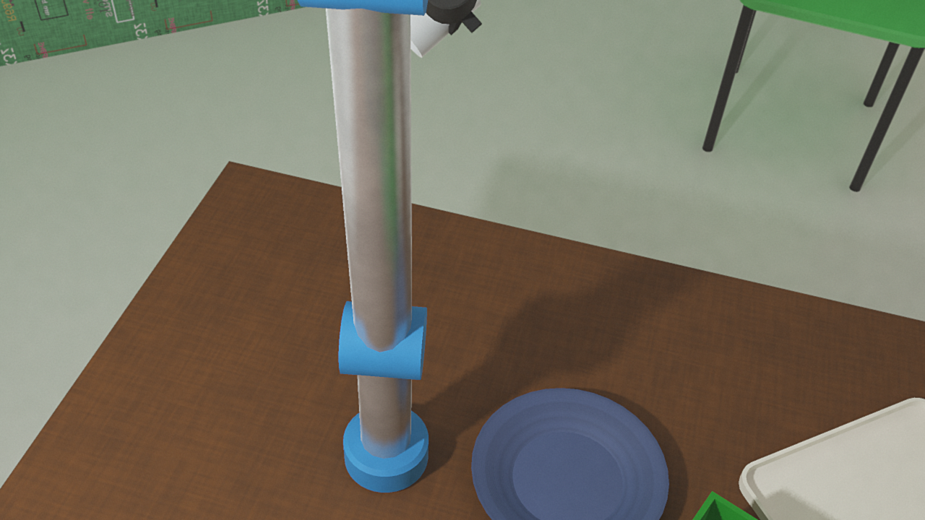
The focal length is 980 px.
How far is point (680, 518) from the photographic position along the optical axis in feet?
2.893

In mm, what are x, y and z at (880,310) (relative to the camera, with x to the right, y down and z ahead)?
(943, 113, 2216)

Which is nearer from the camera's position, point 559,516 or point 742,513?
point 742,513

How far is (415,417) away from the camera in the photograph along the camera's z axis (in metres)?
0.902

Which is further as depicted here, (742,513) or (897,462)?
(897,462)

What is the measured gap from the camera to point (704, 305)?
106.0cm

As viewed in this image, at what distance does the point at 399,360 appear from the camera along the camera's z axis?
2.490ft

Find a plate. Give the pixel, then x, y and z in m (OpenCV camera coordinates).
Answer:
[568,461], at (0.098, 0.187, 0.913)

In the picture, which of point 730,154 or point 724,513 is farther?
point 730,154

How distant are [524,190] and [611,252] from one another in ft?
4.398

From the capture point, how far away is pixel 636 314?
104.7 cm

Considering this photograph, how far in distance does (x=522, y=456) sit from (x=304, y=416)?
211mm

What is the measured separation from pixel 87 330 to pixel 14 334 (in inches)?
5.76

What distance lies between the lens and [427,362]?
3.249 feet

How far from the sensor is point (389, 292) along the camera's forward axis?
69.8 cm

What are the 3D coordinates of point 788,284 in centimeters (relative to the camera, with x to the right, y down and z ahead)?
(74.8, 5.6, 225.8)

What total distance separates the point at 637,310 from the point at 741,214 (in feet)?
4.796

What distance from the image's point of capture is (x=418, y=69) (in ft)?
9.076
